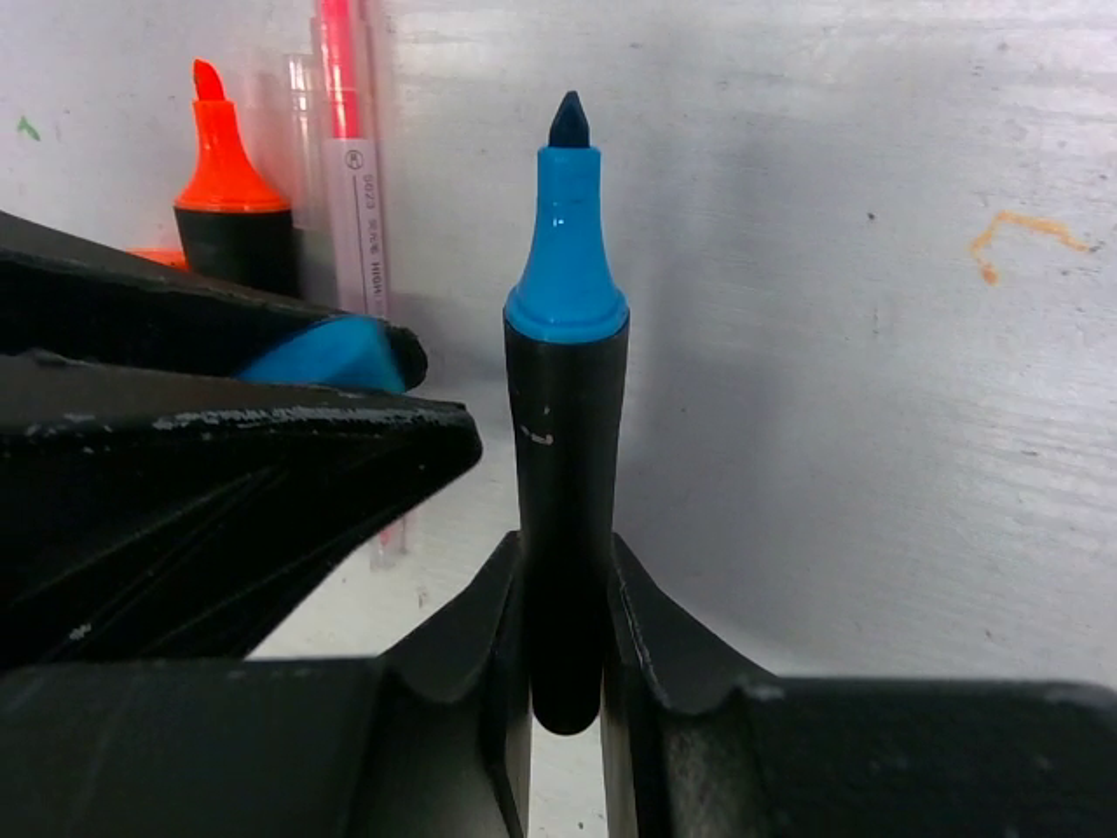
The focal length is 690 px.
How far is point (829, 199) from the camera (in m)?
0.112
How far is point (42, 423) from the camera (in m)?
0.071
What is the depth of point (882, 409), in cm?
12.0
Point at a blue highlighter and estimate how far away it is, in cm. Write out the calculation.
Pixel: (564, 313)
Edge pixels: (512, 412), (620, 412)
Apparent size = 620 - 512 = 108 px
True size ≈ 1.4 cm
Distance from the camera = focal length * true size / apparent size = 690 * 1.4 / 108 = 8.9 cm
